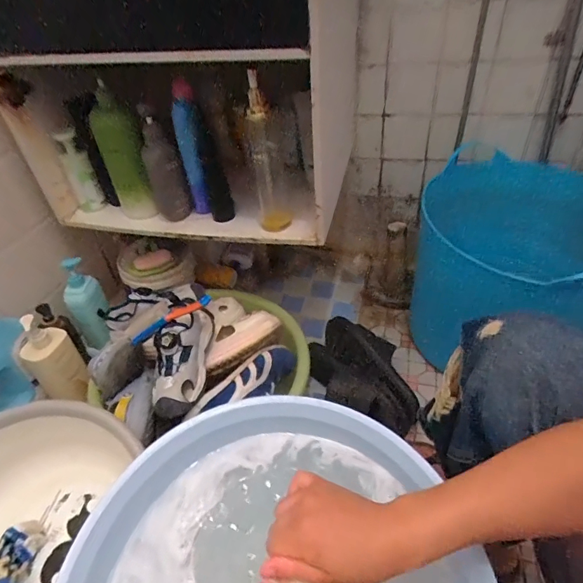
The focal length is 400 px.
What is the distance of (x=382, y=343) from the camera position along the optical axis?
0.855 metres

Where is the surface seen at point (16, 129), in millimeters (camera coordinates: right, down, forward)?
(-508, -300, 733)

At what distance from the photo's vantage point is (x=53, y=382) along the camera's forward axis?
773 millimetres

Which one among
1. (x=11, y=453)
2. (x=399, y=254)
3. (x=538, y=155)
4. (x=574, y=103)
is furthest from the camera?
(x=399, y=254)

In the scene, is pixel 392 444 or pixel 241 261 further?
pixel 241 261

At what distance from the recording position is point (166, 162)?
0.762 meters

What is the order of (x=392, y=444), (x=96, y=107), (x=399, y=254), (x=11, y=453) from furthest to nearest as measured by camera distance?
(x=399, y=254)
(x=96, y=107)
(x=11, y=453)
(x=392, y=444)

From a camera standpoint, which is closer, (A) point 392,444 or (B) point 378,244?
(A) point 392,444

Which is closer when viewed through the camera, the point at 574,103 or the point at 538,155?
the point at 574,103

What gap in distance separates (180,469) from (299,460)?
0.144m

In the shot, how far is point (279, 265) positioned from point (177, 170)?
1.557 ft

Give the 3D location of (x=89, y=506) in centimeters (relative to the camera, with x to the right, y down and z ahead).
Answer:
(-32.4, 34.4, 63.6)

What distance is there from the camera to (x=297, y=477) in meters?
0.381

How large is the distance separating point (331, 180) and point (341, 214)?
0.368 feet

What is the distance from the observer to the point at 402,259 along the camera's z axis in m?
1.188

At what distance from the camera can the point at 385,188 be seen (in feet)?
3.564

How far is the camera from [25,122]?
0.731 meters

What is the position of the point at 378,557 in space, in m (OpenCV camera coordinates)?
(0.067, 0.205, 0.307)

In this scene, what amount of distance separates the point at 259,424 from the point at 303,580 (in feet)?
0.680

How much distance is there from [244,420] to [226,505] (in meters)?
0.095

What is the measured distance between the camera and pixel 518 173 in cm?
78.9

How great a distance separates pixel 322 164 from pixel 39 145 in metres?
0.685

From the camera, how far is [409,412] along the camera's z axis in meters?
0.767
